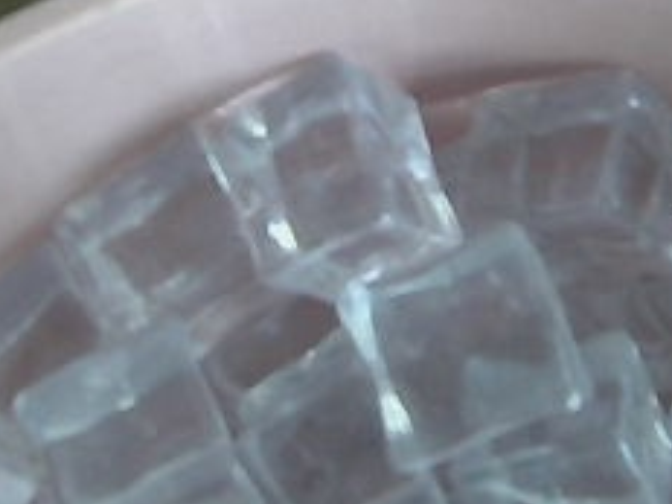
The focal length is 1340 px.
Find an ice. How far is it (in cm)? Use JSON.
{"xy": [464, 336], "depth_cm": 16.8}
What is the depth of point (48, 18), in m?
0.125
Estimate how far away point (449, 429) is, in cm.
16.9
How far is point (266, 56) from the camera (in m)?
0.162
